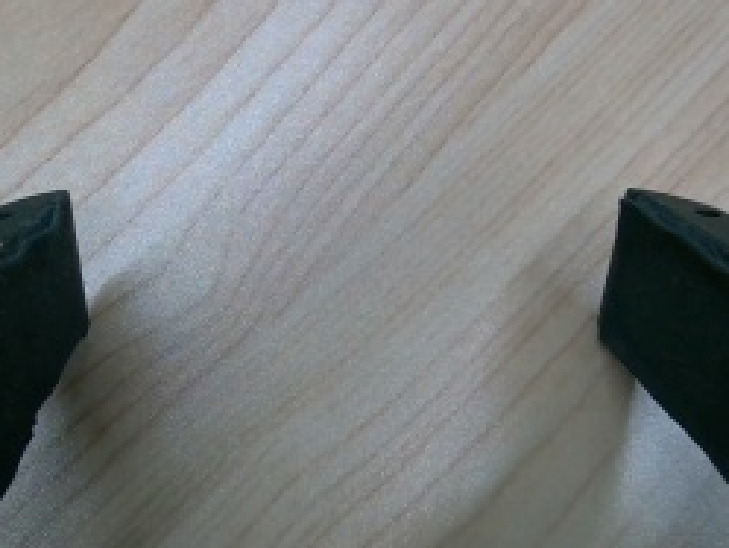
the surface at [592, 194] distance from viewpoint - 11.5 cm.
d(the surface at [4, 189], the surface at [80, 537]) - 5.9 cm.
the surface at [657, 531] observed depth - 9.6 cm.
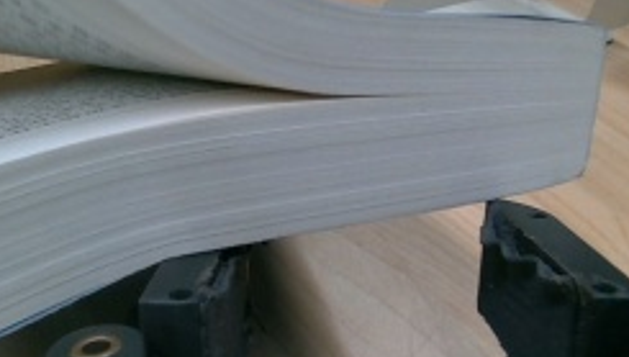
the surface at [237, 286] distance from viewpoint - 8.6 cm.
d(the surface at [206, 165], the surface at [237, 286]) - 1.9 cm.
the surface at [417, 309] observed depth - 19.2 cm.
